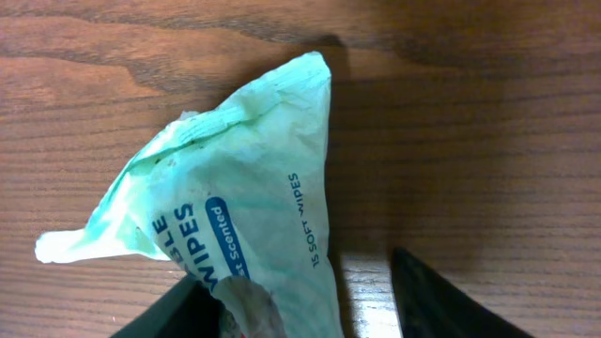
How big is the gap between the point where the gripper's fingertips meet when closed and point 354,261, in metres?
0.021

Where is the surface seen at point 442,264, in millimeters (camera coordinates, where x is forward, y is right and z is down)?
(98, 47, 31)

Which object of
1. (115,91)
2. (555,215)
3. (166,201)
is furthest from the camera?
(115,91)

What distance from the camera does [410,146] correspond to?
9.5 cm

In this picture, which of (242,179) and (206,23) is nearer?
(242,179)

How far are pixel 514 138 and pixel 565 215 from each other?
0.028 metres

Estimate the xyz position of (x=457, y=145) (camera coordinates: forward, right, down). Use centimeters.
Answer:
(9.3, 4.9, -0.7)

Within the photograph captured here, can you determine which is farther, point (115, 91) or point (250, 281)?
point (115, 91)

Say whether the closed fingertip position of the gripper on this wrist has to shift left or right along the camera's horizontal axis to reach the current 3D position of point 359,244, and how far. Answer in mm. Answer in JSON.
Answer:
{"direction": "right", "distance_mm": 21}

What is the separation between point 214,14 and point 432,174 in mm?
88

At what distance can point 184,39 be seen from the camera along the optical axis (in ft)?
0.339

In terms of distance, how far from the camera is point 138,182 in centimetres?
7.5

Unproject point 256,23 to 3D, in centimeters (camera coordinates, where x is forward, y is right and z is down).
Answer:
(9.9, -1.3, -4.7)

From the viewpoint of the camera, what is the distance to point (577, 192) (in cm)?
8.8

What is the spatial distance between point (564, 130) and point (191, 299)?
0.111 metres

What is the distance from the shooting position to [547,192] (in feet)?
0.295

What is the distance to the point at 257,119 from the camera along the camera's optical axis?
7.9cm

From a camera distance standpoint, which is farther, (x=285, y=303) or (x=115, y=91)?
(x=115, y=91)

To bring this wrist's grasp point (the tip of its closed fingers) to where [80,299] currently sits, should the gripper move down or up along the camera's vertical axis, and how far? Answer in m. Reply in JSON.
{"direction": "down", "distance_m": 0.020}

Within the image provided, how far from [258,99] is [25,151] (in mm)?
108

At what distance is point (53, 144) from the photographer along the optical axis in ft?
0.387

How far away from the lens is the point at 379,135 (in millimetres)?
96

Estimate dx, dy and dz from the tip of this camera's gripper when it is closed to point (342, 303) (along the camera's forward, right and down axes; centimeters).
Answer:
(1.1, 1.6, 1.2)

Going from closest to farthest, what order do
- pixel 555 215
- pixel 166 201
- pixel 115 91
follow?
pixel 166 201 < pixel 555 215 < pixel 115 91

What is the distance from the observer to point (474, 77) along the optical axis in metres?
0.089
